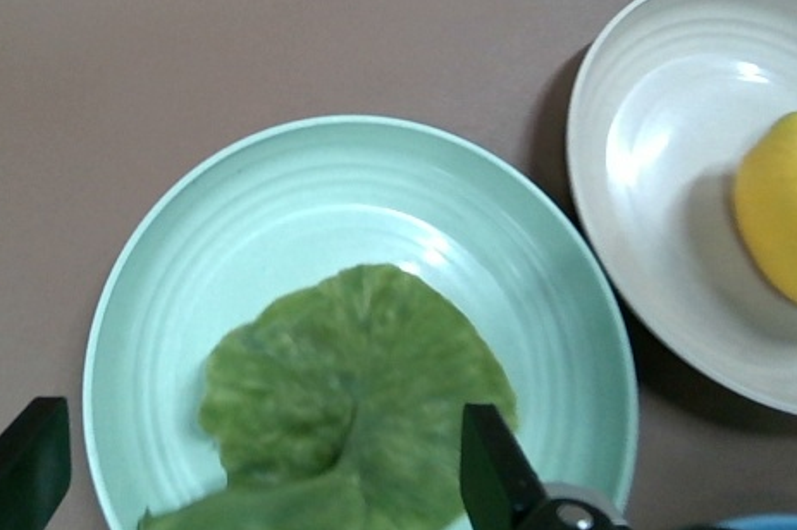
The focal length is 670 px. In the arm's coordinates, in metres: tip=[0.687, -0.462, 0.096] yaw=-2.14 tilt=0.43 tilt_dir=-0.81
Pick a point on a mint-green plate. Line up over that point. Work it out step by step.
Mint-green plate: at (308, 200)
Going straight down, the gripper lands at: (257, 427)
Offset right in the image ≈ 0.020 m
Offset up in the image ≈ 0.088 m
Image right, in the arm's axes = (cos(yaw), sin(yaw)) = (cos(-2.14), sin(-2.14)) = (-0.539, -0.842)
Image up, in the arm's axes = (-sin(yaw), cos(yaw)) = (0.842, -0.539)
Move = offset right · image right + offset up · image up = 0.020 · (-0.539, -0.842) + 0.088 · (0.842, -0.539) = (0.063, -0.064) m
Goal = tip + move = (0.687, -0.462) + (0.063, -0.064) = (0.750, -0.526) m
Length of the move = √(0.063² + (-0.064)²) = 0.090 m
Lined up already (within 0.02 m)? 0.090 ≥ 0.02, so no
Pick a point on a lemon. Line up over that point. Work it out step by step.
Lemon: at (794, 179)
Going straight down, the gripper lands at: (257, 427)
Offset right in the image ≈ 0.202 m
Offset up in the image ≈ 0.085 m
Image right, in the arm's axes = (cos(yaw), sin(yaw)) = (cos(-2.14), sin(-2.14)) = (-0.539, -0.842)
Image up, in the arm's axes = (-sin(yaw), cos(yaw)) = (0.842, -0.539)
Move = offset right · image right + offset up · image up = 0.202 · (-0.539, -0.842) + 0.085 · (0.842, -0.539) = (-0.037, -0.216) m
Goal = tip + move = (0.687, -0.462) + (-0.037, -0.216) = (0.650, -0.678) m
Length of the move = √((-0.037)² + (-0.216)²) = 0.219 m
Lined up already (within 0.02 m)? 0.219 ≥ 0.02, so no
